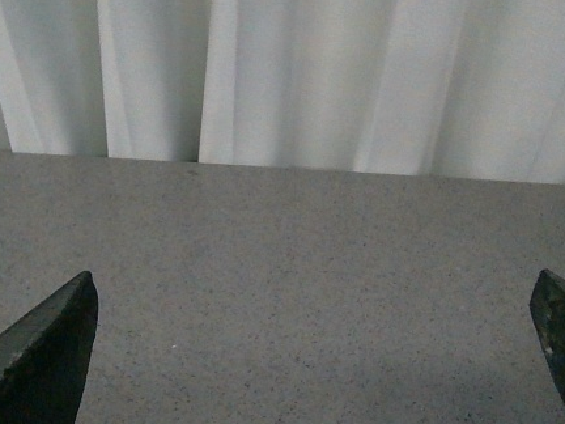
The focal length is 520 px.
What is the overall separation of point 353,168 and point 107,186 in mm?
313

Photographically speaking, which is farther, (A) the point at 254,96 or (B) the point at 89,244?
(A) the point at 254,96

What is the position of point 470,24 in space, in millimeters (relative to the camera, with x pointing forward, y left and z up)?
(570, -206, 207)

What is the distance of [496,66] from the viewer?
0.589 meters

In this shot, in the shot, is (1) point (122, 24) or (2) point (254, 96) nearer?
(1) point (122, 24)

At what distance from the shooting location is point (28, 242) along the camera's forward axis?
0.529m

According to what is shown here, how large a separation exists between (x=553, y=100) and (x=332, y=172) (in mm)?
271

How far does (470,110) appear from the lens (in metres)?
0.633

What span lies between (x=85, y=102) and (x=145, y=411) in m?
0.429

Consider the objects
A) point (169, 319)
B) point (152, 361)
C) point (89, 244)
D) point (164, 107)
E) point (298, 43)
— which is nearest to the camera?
point (152, 361)

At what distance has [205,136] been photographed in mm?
654

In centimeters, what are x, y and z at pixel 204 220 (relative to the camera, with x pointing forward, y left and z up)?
(58.0, 8.7, -0.9)

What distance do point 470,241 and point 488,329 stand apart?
129 mm

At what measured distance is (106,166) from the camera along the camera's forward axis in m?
0.666

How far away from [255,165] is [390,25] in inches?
9.56

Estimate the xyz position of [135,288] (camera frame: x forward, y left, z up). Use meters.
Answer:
(0.484, 0.137, -0.071)

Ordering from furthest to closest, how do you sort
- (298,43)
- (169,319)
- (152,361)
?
(298,43), (169,319), (152,361)

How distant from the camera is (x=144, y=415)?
14.89 inches

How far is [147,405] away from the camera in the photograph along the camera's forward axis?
0.385 m

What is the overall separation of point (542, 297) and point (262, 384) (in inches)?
13.10

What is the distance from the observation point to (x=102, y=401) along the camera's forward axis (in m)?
0.385

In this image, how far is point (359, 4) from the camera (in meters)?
0.560
